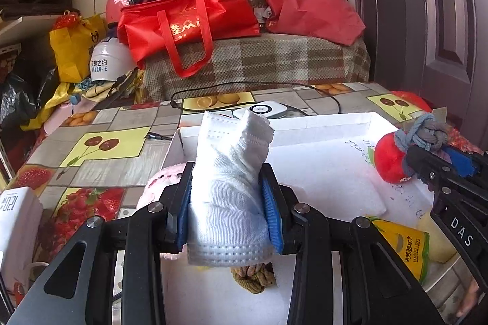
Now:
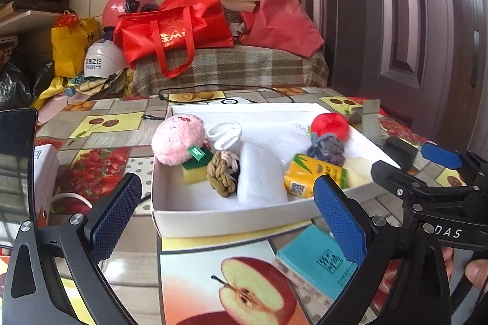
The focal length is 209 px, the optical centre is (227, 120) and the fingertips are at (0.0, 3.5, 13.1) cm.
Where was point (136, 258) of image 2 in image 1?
out of view
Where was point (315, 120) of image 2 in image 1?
[381, 145]
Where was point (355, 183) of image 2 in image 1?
[436, 253]
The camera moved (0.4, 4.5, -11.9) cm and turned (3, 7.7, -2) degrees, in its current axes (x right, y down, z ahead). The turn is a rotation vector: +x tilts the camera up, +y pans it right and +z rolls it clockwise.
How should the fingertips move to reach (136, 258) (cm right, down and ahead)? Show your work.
In image 1: out of view, so can't triangulate
Depth by eye: about 14.5 cm
Right of the camera: about -8.2 cm
Down from the camera: about 12.4 cm
From the fingertips = (right, down, depth) - fingertips = (-8.2, 12.4, 14.5) - (0.0, 3.5, 13.1) = (-8.2, 8.9, 1.4) cm
Would the fingertips close on that exact spot? no
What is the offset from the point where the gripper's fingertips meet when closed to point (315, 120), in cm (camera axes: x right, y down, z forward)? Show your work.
In image 1: (381, 145)
Lens distortion: too large to triangulate
Depth by eye: about 33.2 cm
Right of the camera: about 14.9 cm
Down from the camera: about 0.1 cm
From the fingertips = (right, down, depth) - fingertips = (14.9, 0.1, 33.2) - (0.0, 3.5, 13.1) = (14.9, -3.4, 20.1) cm
Would the fingertips close on that exact spot? no
